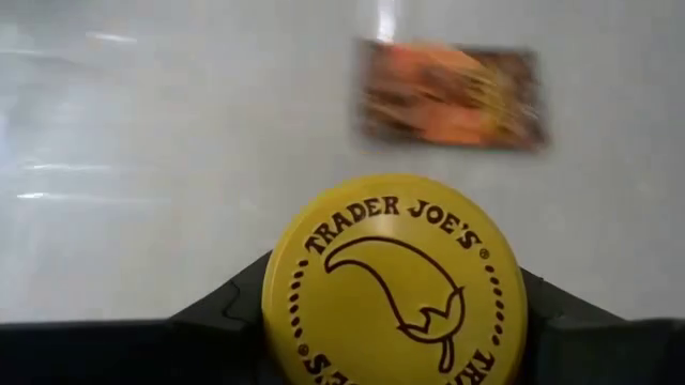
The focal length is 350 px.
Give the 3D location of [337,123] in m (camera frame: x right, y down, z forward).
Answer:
(-0.005, -0.052, 0.249)

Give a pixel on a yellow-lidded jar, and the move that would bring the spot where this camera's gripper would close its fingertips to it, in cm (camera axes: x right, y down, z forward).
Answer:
[395, 280], offset (0.0, -0.3, -4.4)

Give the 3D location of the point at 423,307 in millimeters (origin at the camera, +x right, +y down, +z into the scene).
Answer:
(15, 21, 65)

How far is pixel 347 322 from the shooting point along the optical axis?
0.213 ft

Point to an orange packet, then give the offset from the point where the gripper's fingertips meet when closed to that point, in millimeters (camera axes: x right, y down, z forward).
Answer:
(450,94), offset (63, -89, 131)

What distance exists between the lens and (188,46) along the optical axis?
278mm

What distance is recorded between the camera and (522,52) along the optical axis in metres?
0.261

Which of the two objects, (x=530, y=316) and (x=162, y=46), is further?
(x=162, y=46)

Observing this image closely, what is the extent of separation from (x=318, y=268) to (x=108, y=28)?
33.3 centimetres

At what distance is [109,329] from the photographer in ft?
0.112

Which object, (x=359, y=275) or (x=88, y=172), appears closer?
(x=359, y=275)

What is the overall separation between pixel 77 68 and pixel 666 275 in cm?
44.1

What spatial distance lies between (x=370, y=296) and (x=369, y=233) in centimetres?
1.2

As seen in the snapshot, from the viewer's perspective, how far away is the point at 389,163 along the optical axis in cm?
23.7

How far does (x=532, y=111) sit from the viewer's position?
24.0cm

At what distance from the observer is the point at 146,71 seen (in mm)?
272

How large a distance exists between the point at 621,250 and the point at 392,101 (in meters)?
0.172

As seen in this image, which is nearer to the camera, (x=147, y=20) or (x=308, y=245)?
(x=308, y=245)

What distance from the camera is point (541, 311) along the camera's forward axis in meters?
0.063
